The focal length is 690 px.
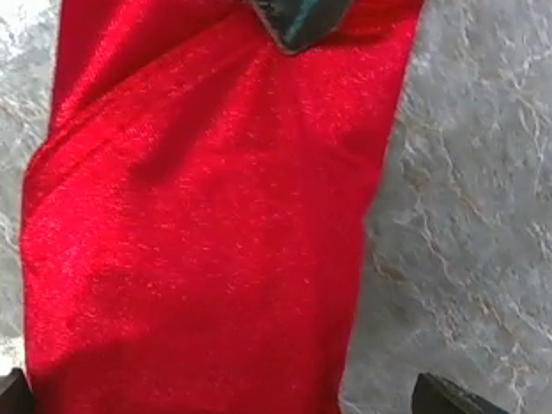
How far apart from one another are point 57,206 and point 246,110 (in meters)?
0.044

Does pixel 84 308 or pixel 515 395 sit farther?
pixel 515 395

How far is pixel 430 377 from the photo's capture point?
0.143 meters

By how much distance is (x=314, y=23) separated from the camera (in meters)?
0.138

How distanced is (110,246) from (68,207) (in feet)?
0.040

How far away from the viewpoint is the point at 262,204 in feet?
0.489

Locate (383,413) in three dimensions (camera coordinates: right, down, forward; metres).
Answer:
(0.027, 0.052, 0.172)

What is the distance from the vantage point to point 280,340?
6.00 inches

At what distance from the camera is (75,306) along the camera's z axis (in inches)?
5.68

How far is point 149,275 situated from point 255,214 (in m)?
0.026

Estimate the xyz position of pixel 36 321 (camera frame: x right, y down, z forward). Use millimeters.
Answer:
(-53, 25, 147)

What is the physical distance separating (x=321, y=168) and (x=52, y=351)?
0.231 ft

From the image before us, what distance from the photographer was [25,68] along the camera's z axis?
15.1 cm

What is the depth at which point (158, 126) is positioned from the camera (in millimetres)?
144

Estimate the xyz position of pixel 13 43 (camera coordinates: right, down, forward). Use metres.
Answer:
(-0.057, -0.035, 0.150)

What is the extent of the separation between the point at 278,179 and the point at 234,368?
0.043 m

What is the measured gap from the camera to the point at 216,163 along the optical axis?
147 millimetres

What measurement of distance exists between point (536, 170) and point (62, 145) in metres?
0.107

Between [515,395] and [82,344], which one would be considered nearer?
[82,344]

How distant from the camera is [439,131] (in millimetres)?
162
